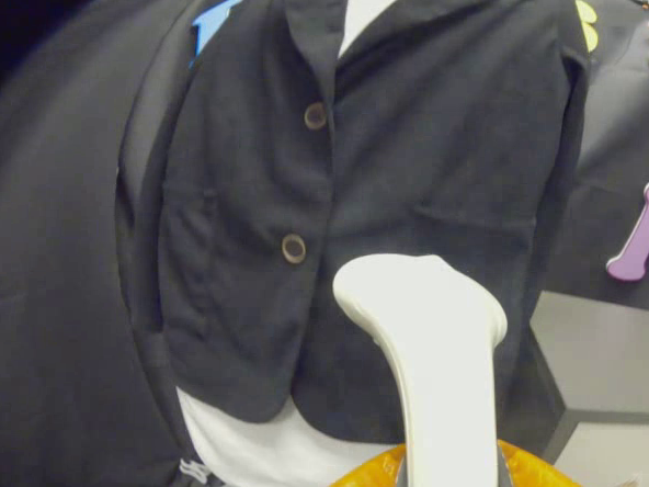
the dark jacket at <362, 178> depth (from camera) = 29 centimetres
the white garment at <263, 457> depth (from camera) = 33 centimetres
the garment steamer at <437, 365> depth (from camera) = 12 centimetres
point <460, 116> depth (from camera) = 27 centimetres
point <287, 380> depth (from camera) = 30 centimetres
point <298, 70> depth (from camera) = 30 centimetres
